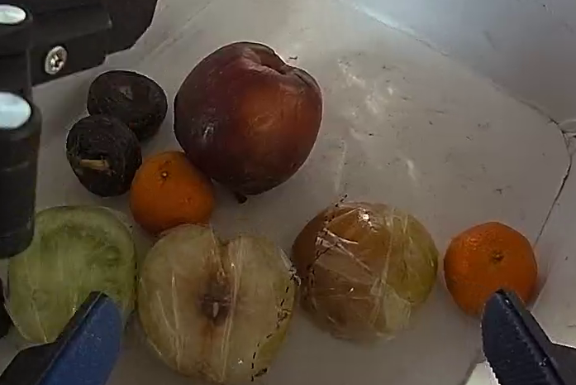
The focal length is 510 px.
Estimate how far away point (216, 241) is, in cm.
19.9
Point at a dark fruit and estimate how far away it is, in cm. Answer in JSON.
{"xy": [101, 146], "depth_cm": 21.9}
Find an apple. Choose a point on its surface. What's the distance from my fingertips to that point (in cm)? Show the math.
Where the fingertips would meet: pixel (307, 304), depth ≈ 12.9 cm
Apple: pixel (248, 112), depth ≈ 20.3 cm
Forward = object depth - fingertip depth = 20.3 - 12.9 = 7.4 cm
Right of the fingertips ≈ -2.3 cm
Down from the fingertips ≈ -5.7 cm
Distance = sqrt(forward^2 + right^2 + down^2) = sqrt(7.4^2 + (-2.3)^2 + (-5.7)^2) = 9.6 cm
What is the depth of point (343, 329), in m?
0.199
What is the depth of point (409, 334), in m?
0.211
